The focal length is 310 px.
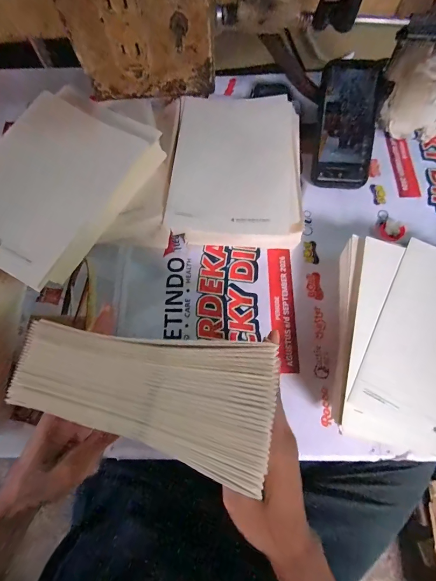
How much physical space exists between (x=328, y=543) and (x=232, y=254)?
1.382 feet

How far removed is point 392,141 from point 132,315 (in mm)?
487

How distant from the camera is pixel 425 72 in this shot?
388 millimetres

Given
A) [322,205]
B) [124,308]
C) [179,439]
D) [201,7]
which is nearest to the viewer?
[179,439]

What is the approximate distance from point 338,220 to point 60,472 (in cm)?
45.1

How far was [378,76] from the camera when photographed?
0.434 m

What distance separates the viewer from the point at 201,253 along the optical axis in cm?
45.0

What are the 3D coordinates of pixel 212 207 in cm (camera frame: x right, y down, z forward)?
(-0.7, -10.8, 40.2)

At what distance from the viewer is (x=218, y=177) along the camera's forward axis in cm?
42.0

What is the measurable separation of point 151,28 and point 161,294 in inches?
11.20

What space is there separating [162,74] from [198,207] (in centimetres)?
14.8

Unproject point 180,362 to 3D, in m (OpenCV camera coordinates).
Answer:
(-0.023, 0.044, 0.189)

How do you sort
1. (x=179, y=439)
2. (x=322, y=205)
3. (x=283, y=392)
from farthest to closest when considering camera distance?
(x=322, y=205) → (x=283, y=392) → (x=179, y=439)

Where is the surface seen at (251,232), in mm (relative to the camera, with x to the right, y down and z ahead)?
(43, -75, 397)

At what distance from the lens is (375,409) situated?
369 mm

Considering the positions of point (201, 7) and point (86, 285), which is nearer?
point (201, 7)

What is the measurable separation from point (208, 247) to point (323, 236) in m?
0.168

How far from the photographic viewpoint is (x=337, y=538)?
43.1cm

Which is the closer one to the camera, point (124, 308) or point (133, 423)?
point (133, 423)

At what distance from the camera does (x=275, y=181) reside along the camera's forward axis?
0.413 metres

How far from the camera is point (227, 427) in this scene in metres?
0.178

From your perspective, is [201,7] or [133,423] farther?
[201,7]

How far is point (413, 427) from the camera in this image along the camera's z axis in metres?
0.349
